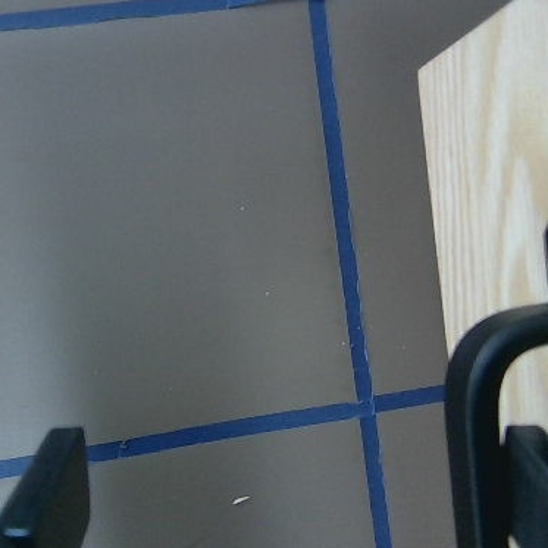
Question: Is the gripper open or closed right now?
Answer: open

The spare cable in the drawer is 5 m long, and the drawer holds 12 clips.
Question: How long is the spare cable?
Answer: 5 m

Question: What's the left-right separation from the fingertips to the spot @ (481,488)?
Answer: 3.7 cm right

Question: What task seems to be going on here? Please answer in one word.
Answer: unclear

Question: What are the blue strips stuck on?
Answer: a grey surface

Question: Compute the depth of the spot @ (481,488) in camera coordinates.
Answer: about 13.8 cm

